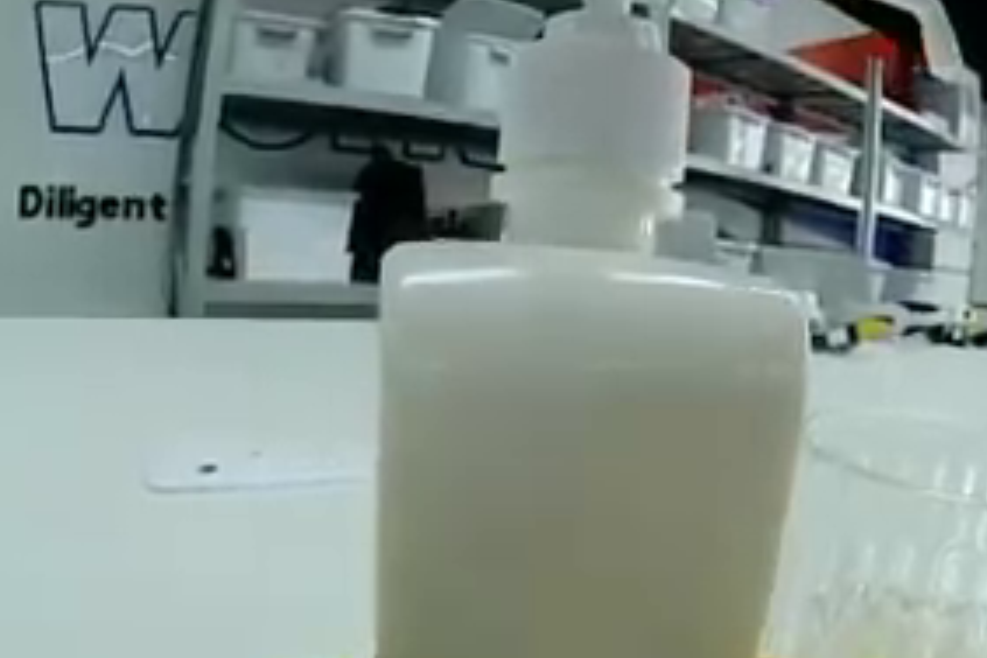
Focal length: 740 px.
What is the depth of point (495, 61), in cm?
215.8
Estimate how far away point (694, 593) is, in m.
0.093
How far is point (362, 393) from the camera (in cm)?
53.8
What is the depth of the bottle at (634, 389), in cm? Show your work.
Actual span: about 5.3 cm
Endpoints: (384, 385), (804, 393)
Apparent span = sqrt((804 - 384)^2 + (393 - 385)^2) = 420 px
Distance from the camera = focal length * actual span / apparent span = 740 * 5.3 / 420 = 9.3 cm
